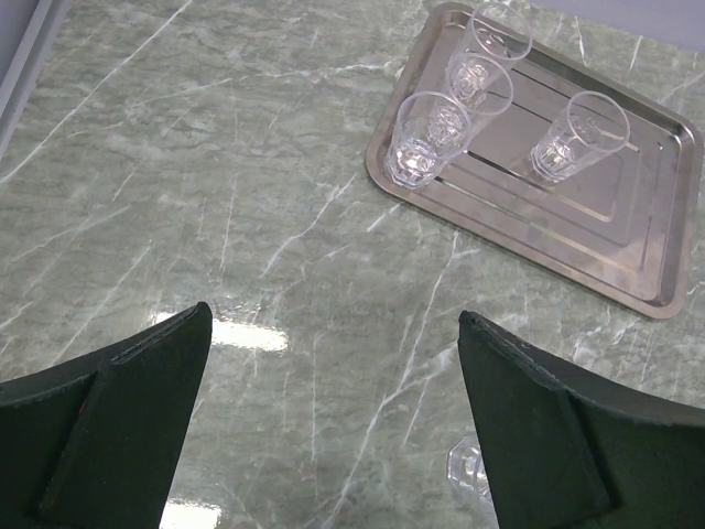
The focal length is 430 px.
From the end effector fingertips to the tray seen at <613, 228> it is 410 millimeters.
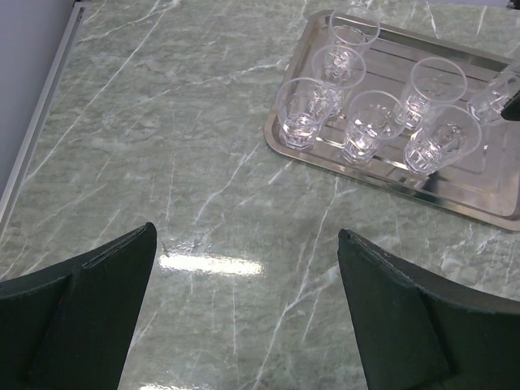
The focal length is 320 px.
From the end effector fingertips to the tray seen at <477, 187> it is 374 millimeters.
